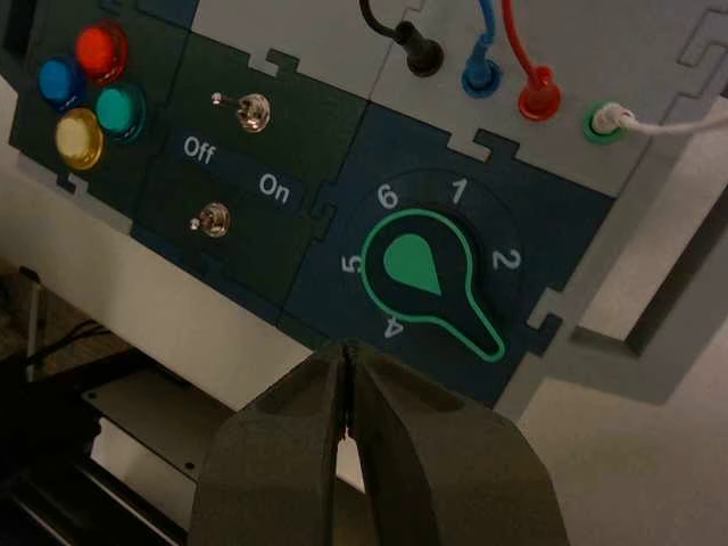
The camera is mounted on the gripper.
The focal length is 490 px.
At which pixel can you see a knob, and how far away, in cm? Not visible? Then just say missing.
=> <414, 265>, 18 centimeters
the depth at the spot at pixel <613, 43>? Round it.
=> ~17 centimeters.
